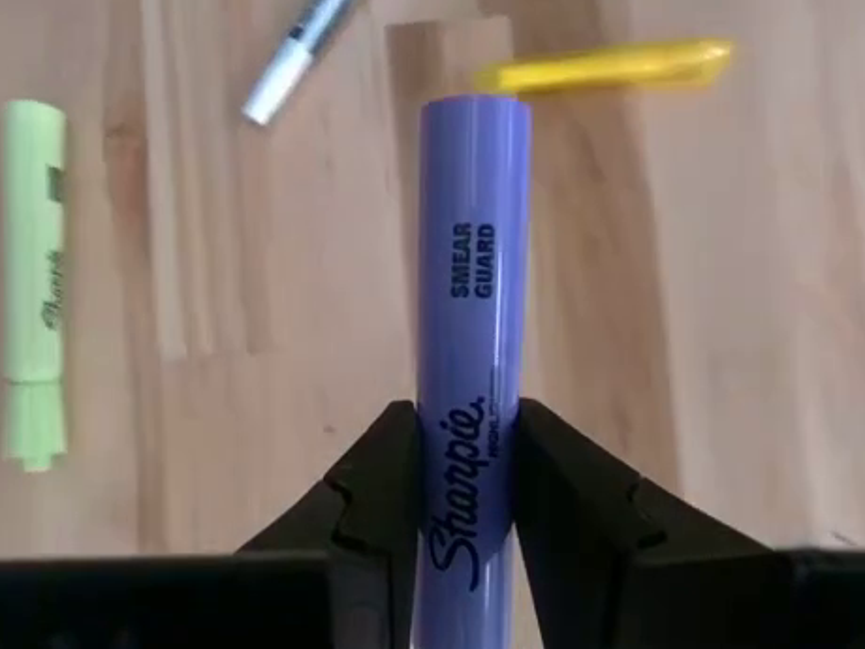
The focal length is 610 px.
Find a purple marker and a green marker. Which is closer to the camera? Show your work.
Purple marker: pixel (476, 125), depth: about 8.9 cm
Green marker: pixel (32, 119), depth: about 20.1 cm
Compare the depths: 8.9 < 20.1
Closer to the camera: purple marker
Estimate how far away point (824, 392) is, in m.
0.207
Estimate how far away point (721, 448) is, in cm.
20.6
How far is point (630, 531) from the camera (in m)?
0.062
